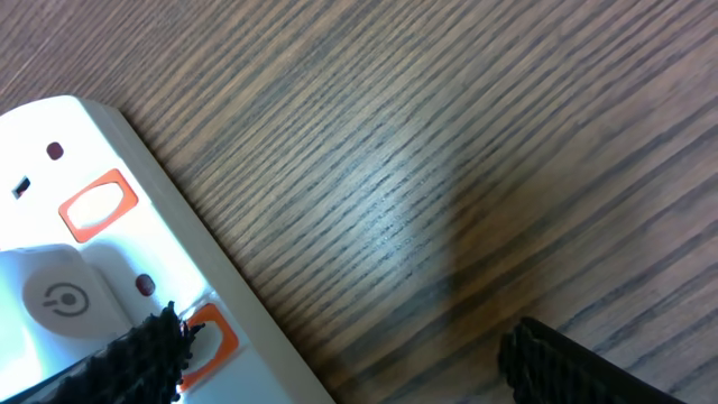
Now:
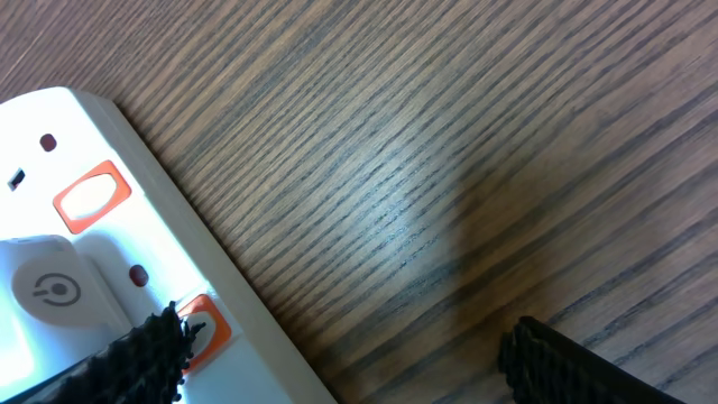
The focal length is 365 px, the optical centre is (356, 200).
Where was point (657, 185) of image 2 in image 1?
[658, 198]
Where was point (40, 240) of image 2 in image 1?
[48, 250]
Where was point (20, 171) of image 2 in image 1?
[26, 178]
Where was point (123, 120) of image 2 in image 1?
[129, 129]
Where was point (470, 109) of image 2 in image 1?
[476, 122]
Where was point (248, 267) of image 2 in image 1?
[253, 277]
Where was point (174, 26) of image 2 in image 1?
[181, 36]
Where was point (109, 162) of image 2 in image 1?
[116, 170]
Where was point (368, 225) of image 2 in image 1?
[374, 235]
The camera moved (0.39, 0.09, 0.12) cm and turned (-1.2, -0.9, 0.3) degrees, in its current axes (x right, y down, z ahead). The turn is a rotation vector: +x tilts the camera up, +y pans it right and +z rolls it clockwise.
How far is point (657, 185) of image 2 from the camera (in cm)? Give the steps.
Match in image 1: (658, 198)
Lens distortion: small
Without the rotation = (658, 198) rotated by (1.2, 0.9, -0.3) degrees = (668, 189)
Disparity in x = 668 - 657 = 11 px
Pixels from centre = 668 - 356 = 312 px
Depth = (focal length × move right - pixels from centre × move ahead) / disparity = (365 × 0.39 - 312 × 0.12) / 11 = (142.35 - 37.44) / 11 = 104.91 / 11 = 9.5 cm
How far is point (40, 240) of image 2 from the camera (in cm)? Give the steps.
Match in image 1: (48, 250)
Lens distortion: small
Without the rotation = (48, 250) rotated by (1.2, 0.9, -0.3) degrees = (59, 243)
Disparity in x = 59 - 40 = 19 px
Pixels from centre = 59 - 356 = -297 px
Depth = (focal length × move right - pixels from centre × move ahead) / disparity = (365 × 0.39 - (-297) × 0.12) / 19 = (142.35 - (-35.64)) / 19 = 177.99 / 19 = 9.4 cm
